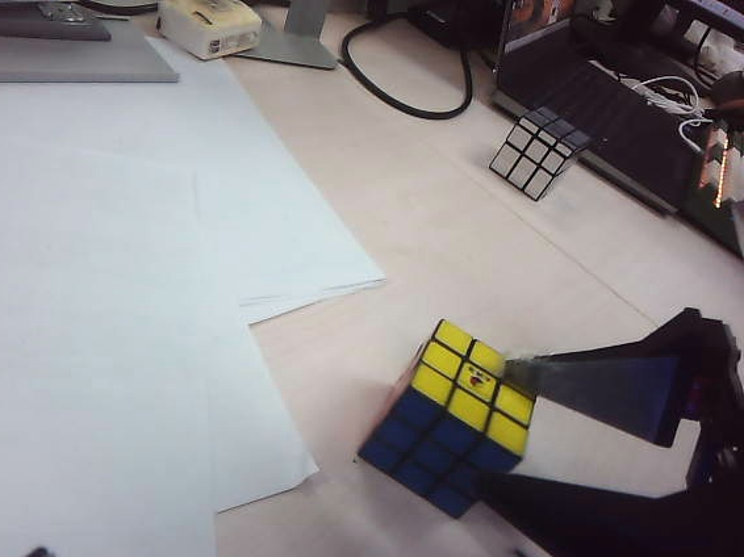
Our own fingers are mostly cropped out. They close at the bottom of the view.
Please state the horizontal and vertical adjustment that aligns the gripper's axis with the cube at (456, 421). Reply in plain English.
The sideways and vertical offset from the gripper's axis to the cube at (456, 421) is 0.059 m right and 0.081 m down.
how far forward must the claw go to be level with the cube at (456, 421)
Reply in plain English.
The axial distance from the jaws to the cube at (456, 421) is 0.135 m.
